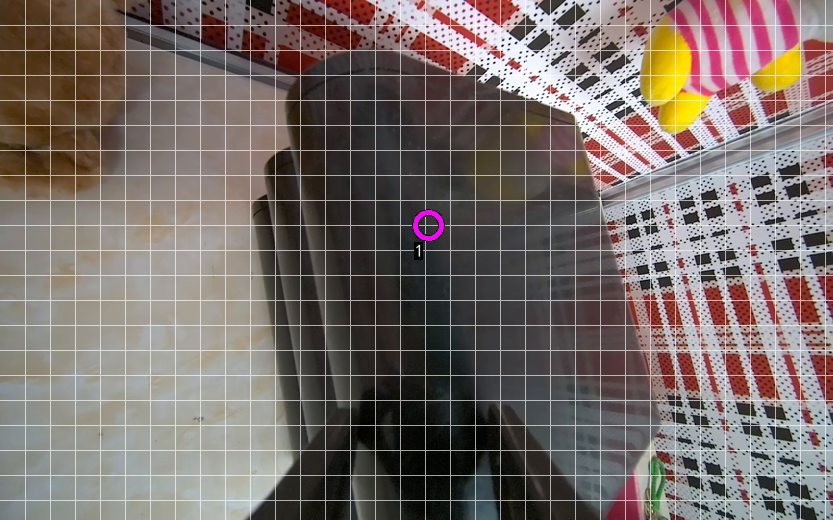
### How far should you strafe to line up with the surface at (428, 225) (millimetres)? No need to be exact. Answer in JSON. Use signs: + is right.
{"right_mm": 4}

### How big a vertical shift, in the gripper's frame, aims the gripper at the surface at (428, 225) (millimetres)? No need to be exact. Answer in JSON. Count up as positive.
{"up_mm": 49}

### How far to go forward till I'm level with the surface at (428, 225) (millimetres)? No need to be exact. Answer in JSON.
{"answer_mm": 40}

